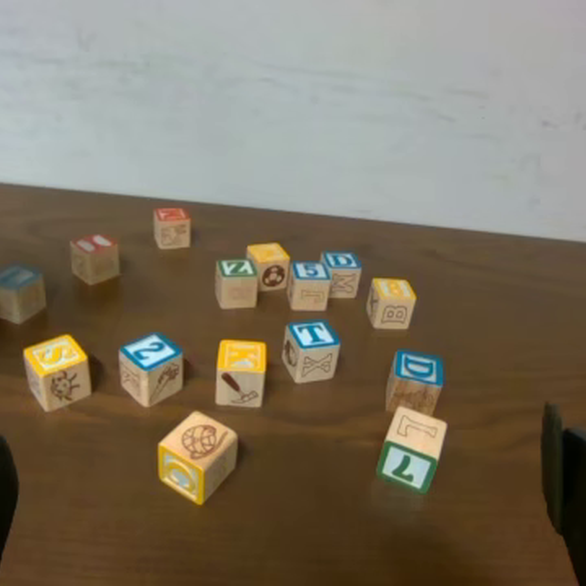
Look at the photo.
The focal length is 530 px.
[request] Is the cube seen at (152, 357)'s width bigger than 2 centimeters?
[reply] yes
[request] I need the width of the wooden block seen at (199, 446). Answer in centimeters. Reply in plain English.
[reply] To grasp the wooden block seen at (199, 446), the gripper must open about 3.9 centimeters.
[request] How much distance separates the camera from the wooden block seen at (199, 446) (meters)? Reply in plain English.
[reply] The wooden block seen at (199, 446) appears at a camera distance of 0.271 meters.
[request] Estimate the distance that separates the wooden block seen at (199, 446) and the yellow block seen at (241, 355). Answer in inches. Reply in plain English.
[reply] Measured in 3D, the distance from the wooden block seen at (199, 446) to the yellow block seen at (241, 355) is 3.1 inches.
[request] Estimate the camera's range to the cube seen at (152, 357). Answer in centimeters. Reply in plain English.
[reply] In camera coordinates, the cube seen at (152, 357) has a depth of 32.5 centimeters.
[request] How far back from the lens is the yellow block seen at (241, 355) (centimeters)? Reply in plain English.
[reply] Along the camera's viewing axis, the yellow block seen at (241, 355) is 33.6 centimeters out.
